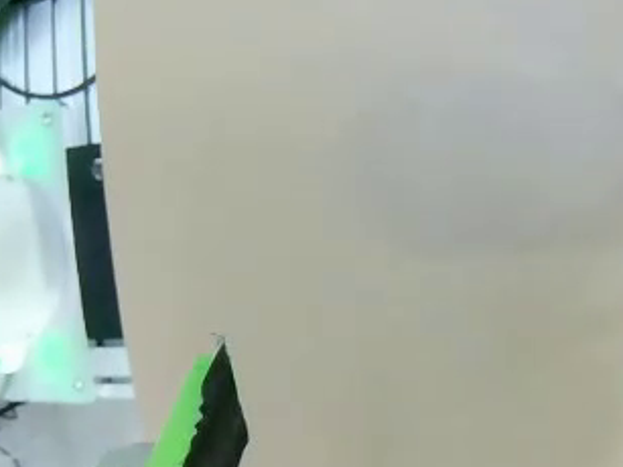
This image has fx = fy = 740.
* **lens-to-spot at column 293, row 163 distance:** 374 millimetres
* **the spot at column 147, row 159/the spot at column 47, row 57 farther from lens:** The spot at column 47, row 57
* **depth at the spot at column 153, row 132:** 393 millimetres
* **the spot at column 236, row 61 depth estimate:** 378 millimetres
* **distance from the spot at column 293, row 163 to the spot at column 47, row 57:** 310 millimetres
* **the spot at column 112, row 195 depth estimate:** 403 millimetres
* **the spot at column 500, row 122 depth value:** 346 millimetres
